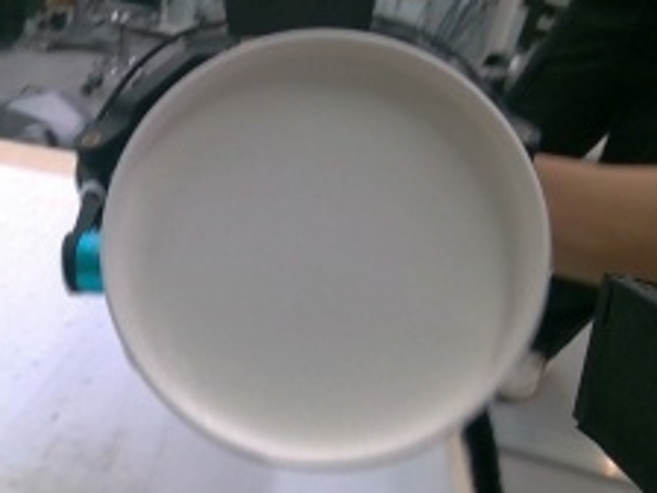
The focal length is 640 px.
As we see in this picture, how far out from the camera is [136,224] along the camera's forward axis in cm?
13.3

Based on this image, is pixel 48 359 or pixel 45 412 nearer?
pixel 45 412

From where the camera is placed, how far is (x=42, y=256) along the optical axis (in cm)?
43.0

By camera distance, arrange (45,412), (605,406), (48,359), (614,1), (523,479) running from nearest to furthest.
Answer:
1. (605,406)
2. (45,412)
3. (48,359)
4. (614,1)
5. (523,479)

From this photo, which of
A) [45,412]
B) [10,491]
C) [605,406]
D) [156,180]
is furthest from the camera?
[45,412]

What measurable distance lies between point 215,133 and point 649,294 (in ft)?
0.28

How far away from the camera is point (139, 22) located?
11.832 feet

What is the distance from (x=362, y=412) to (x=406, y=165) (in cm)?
5.3

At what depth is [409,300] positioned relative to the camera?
143 millimetres

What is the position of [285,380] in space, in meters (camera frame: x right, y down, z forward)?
(-0.010, 0.029, 0.138)

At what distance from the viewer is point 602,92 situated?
122.8cm

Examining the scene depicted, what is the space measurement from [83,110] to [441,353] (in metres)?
2.12

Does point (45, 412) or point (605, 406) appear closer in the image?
point (605, 406)

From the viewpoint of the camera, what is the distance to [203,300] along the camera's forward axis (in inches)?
5.35

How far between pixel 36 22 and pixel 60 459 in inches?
159.45

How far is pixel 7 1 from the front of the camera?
3.27 m

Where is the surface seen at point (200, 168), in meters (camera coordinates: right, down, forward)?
(-0.028, -0.017, 0.136)

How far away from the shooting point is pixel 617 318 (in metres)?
0.09

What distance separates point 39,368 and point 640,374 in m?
0.31

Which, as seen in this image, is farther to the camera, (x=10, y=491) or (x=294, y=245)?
(x=10, y=491)

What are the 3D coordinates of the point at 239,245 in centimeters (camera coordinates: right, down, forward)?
(-2.0, 0.0, 13.8)

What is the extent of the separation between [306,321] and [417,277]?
2.6 cm

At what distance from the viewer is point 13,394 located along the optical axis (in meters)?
0.30
